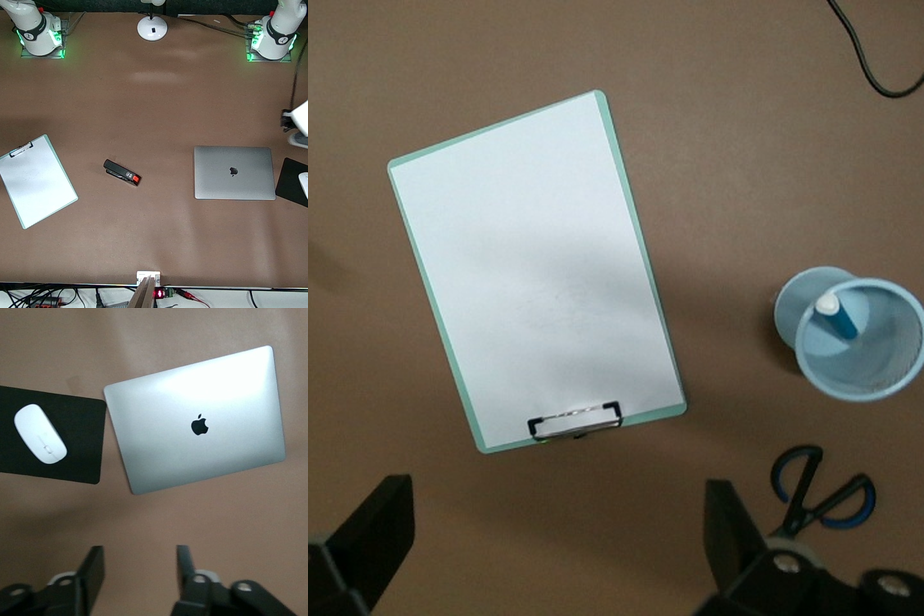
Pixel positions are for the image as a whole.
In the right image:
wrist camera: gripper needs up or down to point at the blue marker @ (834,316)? up
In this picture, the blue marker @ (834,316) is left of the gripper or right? right
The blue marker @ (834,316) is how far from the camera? about 34.8 centimetres
